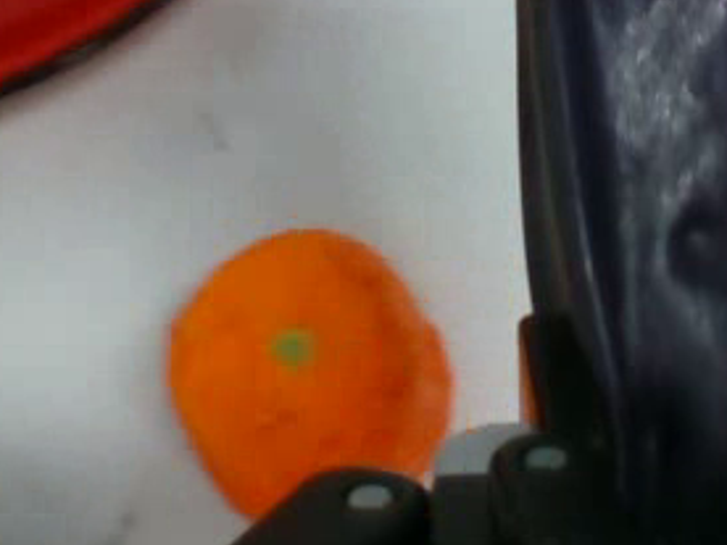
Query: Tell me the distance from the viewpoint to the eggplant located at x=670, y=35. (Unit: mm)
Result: Looks like 174 mm.
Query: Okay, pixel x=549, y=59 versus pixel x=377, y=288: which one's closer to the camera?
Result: Pixel x=549, y=59 is closest.
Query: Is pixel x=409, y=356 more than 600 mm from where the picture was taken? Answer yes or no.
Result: No.
